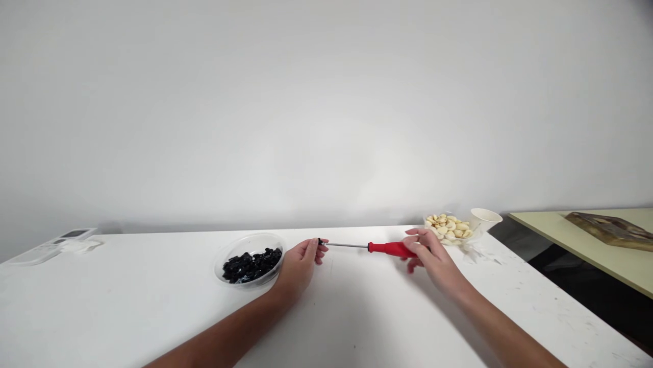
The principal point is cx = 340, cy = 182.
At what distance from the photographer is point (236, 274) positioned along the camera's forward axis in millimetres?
320

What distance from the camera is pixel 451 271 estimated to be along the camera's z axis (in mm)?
255

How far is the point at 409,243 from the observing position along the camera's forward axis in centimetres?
28.5

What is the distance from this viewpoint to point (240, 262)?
33.6 centimetres

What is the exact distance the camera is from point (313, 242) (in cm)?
35.8

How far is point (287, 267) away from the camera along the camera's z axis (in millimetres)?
302

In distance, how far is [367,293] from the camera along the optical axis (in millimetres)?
309

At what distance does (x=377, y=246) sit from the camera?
32.6cm

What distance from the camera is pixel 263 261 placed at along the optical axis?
34.1 centimetres

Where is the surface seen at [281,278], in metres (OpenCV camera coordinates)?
(-0.105, 0.229, 0.287)
